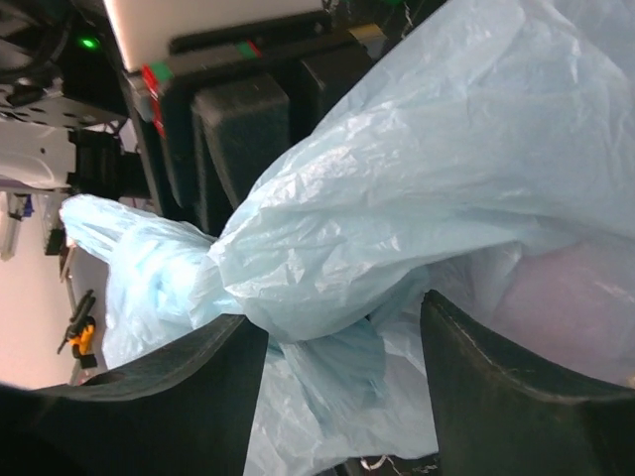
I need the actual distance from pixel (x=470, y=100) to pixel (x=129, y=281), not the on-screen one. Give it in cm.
roughly 12.2 cm
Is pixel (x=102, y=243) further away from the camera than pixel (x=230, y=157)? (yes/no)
yes
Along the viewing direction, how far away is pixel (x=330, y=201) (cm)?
roughly 9.9 cm
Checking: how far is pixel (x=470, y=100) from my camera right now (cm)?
roughly 9.8 cm
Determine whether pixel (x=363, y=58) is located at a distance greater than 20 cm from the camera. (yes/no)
no
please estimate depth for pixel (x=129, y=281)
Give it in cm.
roughly 15.1 cm
